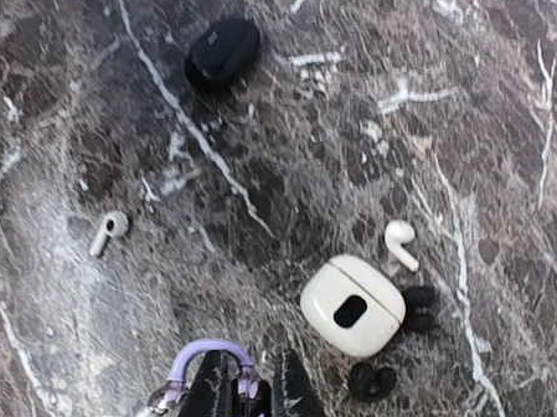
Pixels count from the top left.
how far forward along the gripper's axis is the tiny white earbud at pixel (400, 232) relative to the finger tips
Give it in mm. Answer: The tiny white earbud at pixel (400, 232) is 127 millimeters ahead.
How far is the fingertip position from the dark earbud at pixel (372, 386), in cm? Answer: 14.0 centimeters away.
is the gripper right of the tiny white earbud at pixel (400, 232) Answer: no
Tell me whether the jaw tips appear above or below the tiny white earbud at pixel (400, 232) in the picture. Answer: The jaw tips appear below the tiny white earbud at pixel (400, 232) in the picture.
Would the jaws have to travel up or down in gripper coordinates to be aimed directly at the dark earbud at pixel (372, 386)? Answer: To aim directly at the dark earbud at pixel (372, 386), the end effector must shift, in its own frame, down.
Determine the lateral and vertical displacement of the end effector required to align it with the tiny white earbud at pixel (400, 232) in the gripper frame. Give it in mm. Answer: The in-plane displacement from the gripper axis to the tiny white earbud at pixel (400, 232) amounts to 86 millimeters right and 54 millimeters down.
